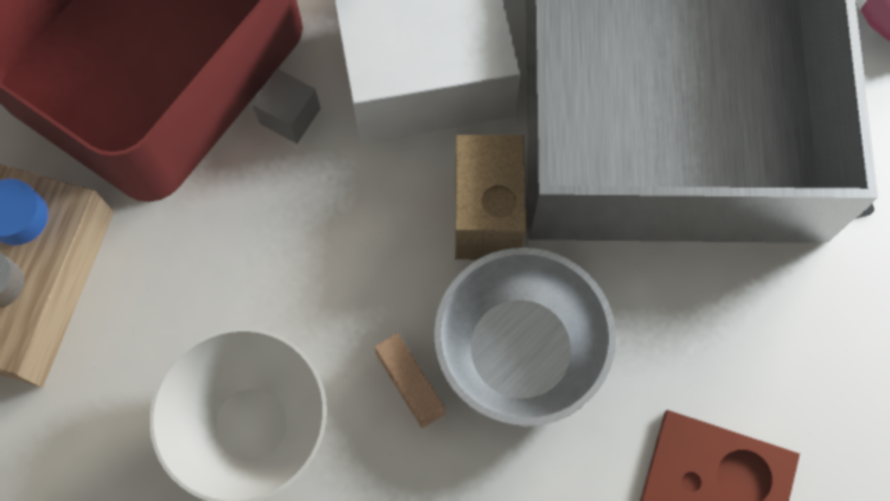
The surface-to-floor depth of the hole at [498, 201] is 0.2 in.
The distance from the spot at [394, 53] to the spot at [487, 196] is 4.6 in.
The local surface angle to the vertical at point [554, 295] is 42 deg.
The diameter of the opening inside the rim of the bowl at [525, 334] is 4.2 in.
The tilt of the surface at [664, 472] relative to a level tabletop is 0 deg.
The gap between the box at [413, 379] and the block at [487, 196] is 2.7 in.
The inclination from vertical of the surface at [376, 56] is 90 deg.
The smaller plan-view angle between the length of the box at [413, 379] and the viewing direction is 32 deg.
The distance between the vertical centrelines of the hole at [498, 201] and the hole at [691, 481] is 8.3 in.
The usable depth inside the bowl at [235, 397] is 1.7 in.
